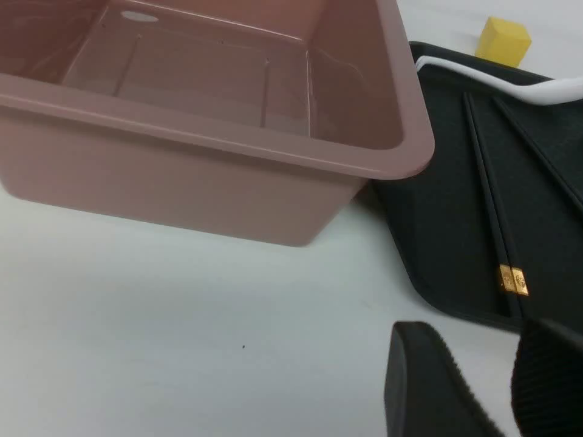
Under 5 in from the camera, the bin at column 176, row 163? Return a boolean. false
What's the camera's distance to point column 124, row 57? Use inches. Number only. 15.1
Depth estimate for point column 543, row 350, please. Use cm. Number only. 10.6
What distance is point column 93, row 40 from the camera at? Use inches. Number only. 15.3
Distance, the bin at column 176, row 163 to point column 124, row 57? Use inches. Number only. 7.4
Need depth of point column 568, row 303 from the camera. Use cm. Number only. 32.2
